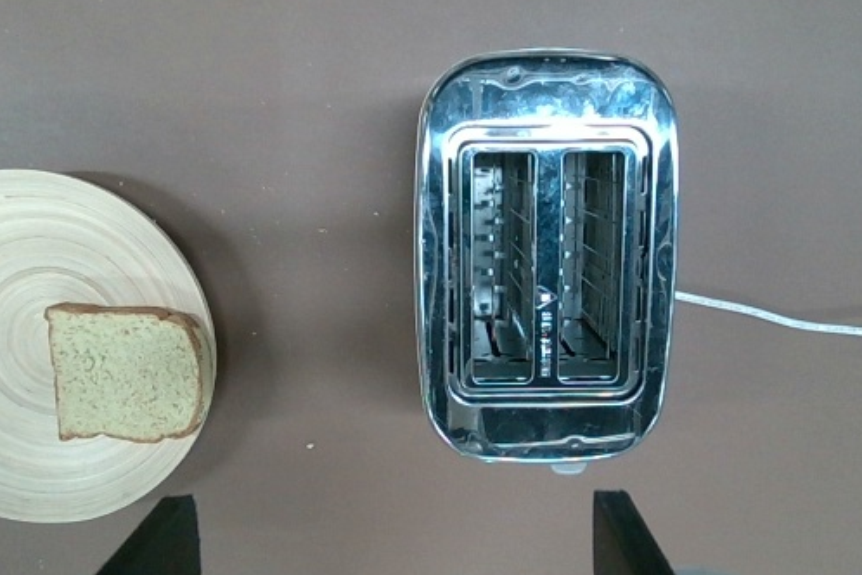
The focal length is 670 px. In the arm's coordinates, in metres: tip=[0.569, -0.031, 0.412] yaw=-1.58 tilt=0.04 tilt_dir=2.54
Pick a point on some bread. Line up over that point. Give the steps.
Bread: at (134, 366)
Spot straight below the gripper: (426, 302)
Gap right in the picture ≈ -0.243 m
Gap up in the picture ≈ -0.079 m
Picture right, in the arm's axes = (cos(yaw), sin(yaw)) = (cos(-1.58), sin(-1.58)) = (-0.009, -1.000)
Picture up, in the arm's axes = (-sin(yaw), cos(yaw)) = (1.000, -0.009)
Move = gap right · picture right + gap up · picture up = -0.243 · (-0.009, -1.000) + (-0.079) · (1.000, -0.009) = (-0.077, 0.244) m
New position = tip + move = (0.569, -0.031) + (-0.077, 0.244) = (0.492, 0.213) m
Length of the move = √((-0.077)² + 0.244²) = 0.256 m
Lined up before moving (within 0.02 m)? 0.256 ≥ 0.02, so no
